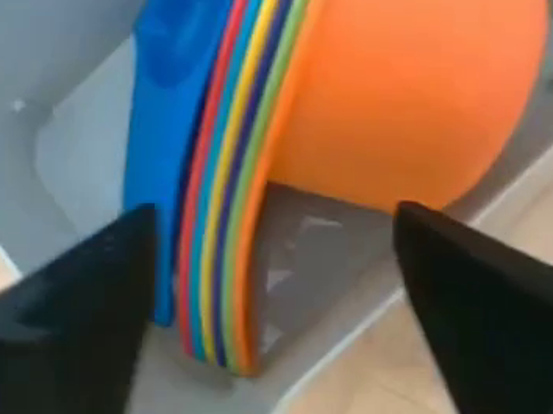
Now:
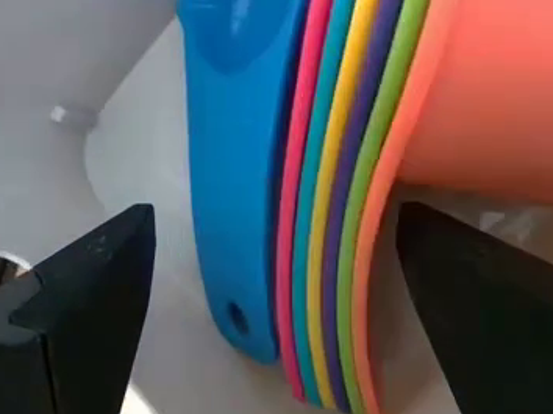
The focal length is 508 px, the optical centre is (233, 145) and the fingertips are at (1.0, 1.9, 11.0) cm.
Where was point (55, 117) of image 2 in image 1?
[15, 108]
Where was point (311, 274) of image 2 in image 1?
[205, 260]
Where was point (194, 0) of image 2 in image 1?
[148, 25]
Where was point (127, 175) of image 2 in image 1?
[70, 167]
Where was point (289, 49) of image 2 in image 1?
[205, 78]
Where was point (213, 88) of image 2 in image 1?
[152, 97]
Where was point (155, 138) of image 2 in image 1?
[98, 139]
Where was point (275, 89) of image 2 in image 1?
[192, 109]
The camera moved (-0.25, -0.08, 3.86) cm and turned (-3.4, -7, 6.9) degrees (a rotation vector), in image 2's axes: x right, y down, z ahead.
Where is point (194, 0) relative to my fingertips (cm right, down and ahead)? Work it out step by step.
Same point in image 1: (148, 25)
Lens distortion: small
Without the rotation = (148, 25) rotated by (3.4, 7, -6.9) degrees = (194, 2)
Disparity in y = 2 - 0 = 2 px, too small to triangulate
Depth by eye ≈ 14.0 cm
Right of the camera = (x - centre x) × depth / focal length = (194 - 233) × 14.0 / 508 = -1.1 cm
Down from the camera = (y - centre y) × depth / focal length = (0 - 145) × 14.0 / 508 = -4.0 cm
Offset = (right, down, depth) - fingertips = (-1.1, -4.0, 14.0) - (1.0, 1.9, 11.0) = (-2.1, -5.9, 3.0) cm
Between the fingers? no
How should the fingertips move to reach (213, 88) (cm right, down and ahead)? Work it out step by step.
Same point in image 1: (152, 97)
Lens distortion: too large to triangulate
Depth by eye ≈ 12.8 cm
Right of the camera = (x - centre x) × depth / focal length = (213 - 233) × 12.8 / 508 = -0.5 cm
Down from the camera = (y - centre y) × depth / focal length = (88 - 145) × 12.8 / 508 = -1.4 cm
Offset = (right, down, depth) - fingertips = (-0.5, -1.4, 12.8) - (1.0, 1.9, 11.0) = (-1.5, -3.3, 1.8) cm
Between the fingers? no
